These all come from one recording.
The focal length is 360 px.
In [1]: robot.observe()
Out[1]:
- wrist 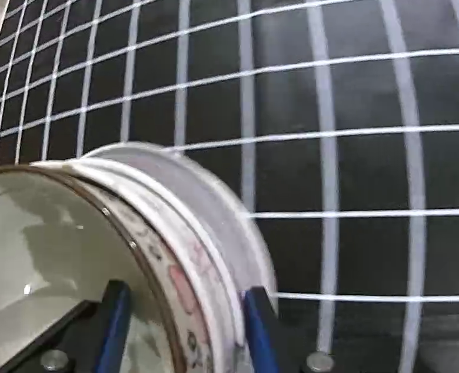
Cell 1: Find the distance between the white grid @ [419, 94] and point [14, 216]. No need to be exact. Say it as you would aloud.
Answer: Eight inches
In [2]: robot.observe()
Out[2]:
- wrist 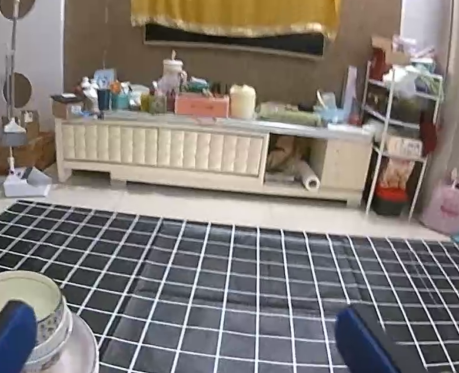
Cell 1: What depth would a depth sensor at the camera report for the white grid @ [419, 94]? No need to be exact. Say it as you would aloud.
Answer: Seven inches
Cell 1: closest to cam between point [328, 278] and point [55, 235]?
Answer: Point [55, 235]
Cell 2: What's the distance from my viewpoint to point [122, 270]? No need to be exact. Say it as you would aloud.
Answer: Twenty-two inches
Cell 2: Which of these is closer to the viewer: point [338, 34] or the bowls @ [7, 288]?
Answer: The bowls @ [7, 288]
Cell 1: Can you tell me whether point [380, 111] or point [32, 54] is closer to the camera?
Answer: Point [380, 111]
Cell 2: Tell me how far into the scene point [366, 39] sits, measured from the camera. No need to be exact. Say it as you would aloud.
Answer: Seventy-seven inches
